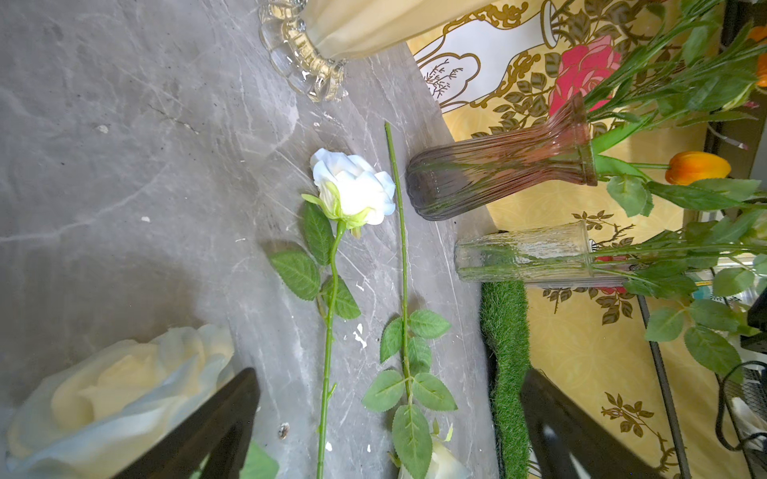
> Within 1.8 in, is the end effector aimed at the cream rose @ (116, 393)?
no
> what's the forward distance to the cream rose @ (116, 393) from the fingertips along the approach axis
0.007 m forward.
